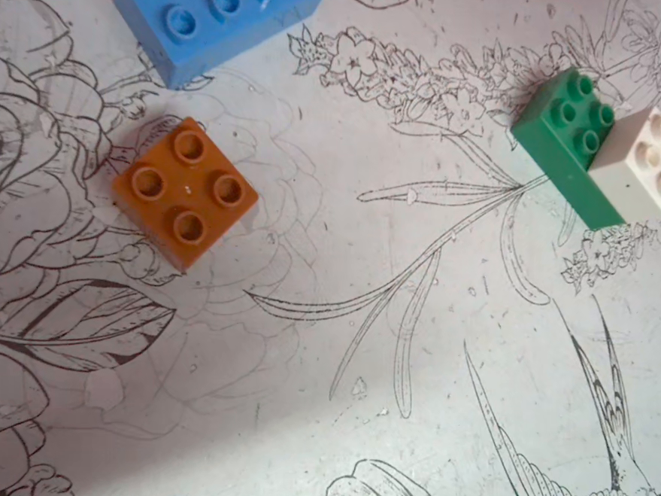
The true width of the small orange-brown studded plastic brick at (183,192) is 3.2 cm.
